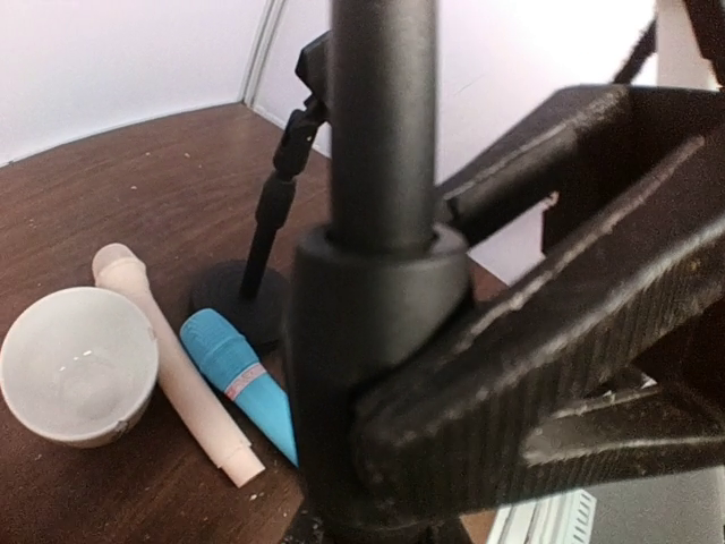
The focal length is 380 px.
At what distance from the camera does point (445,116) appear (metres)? 0.572
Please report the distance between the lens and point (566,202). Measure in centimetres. 7.5
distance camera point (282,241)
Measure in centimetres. 44.2
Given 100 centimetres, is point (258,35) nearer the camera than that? yes
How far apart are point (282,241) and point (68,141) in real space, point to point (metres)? 0.385
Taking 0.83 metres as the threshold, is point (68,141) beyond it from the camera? no
